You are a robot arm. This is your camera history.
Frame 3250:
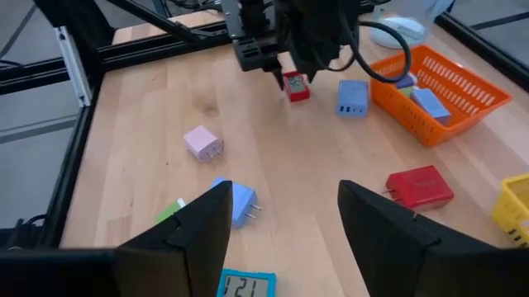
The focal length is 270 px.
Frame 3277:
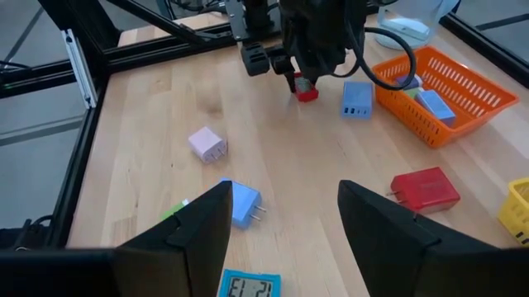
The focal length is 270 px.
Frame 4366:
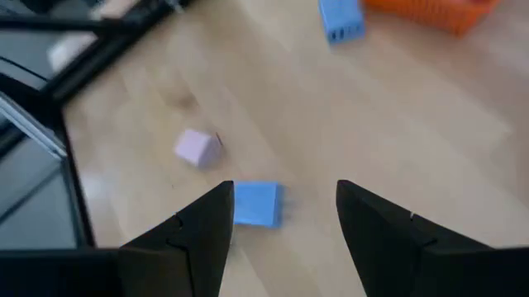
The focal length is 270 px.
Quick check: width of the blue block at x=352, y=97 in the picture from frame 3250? My estimate is 4.7 cm.
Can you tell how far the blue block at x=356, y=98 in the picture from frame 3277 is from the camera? Roughly 41.4 cm from the viewpoint.
